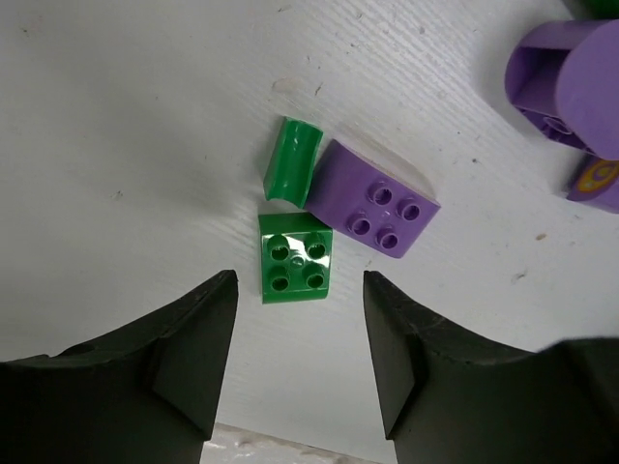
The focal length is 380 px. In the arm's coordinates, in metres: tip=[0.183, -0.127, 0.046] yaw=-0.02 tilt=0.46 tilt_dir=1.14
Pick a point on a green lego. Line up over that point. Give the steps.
Green lego: pixel (294, 259)
Going straight down, the gripper lands at: (290, 254)
Offset right in the image ≈ 0.001 m
Offset up in the image ≈ -0.003 m
Image right, in the arm's axes = (cos(yaw), sin(yaw)) = (cos(-0.02), sin(-0.02)) = (1.000, -0.020)
Image up, in the arm's axes = (-sin(yaw), cos(yaw)) = (0.020, 1.000)
Move = offset right × image right + offset up × image up = 0.001 × (1.000, -0.020) + (-0.003) × (0.020, 1.000) = (0.001, -0.003) m
Target = tip + move = (0.183, -0.127) + (0.001, -0.003) = (0.184, -0.130) m
Length of the move = √(0.001² + (-0.003)²) = 0.003 m
Lined up before moving (within 0.02 m)? 0.003 < 0.02, so yes
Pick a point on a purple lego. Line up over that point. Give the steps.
Purple lego: pixel (379, 206)
Going straight down, the gripper lands at: (290, 254)
Offset right in the image ≈ 0.039 m
Offset up in the image ≈ 0.020 m
Image right, in the arm's axes = (cos(yaw), sin(yaw)) = (cos(-0.02), sin(-0.02)) = (1.000, -0.020)
Image up, in the arm's axes = (-sin(yaw), cos(yaw)) = (0.020, 1.000)
Move = offset right × image right + offset up × image up = 0.039 × (1.000, -0.020) + 0.020 × (0.020, 1.000) = (0.039, 0.019) m
Target = tip + move = (0.183, -0.127) + (0.039, 0.019) = (0.222, -0.108) m
Length of the move = √(0.039² + 0.019²) = 0.043 m
Lined up before moving (within 0.02 m)? 0.043 ≥ 0.02, so no
